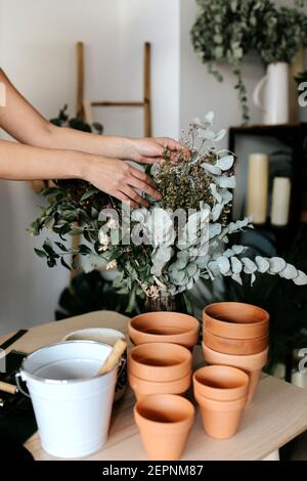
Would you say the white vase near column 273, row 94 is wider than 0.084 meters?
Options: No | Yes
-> Yes
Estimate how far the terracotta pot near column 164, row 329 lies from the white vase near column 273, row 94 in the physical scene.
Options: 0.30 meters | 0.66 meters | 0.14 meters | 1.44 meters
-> 1.44 meters
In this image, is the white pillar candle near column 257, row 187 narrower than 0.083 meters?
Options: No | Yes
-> Yes
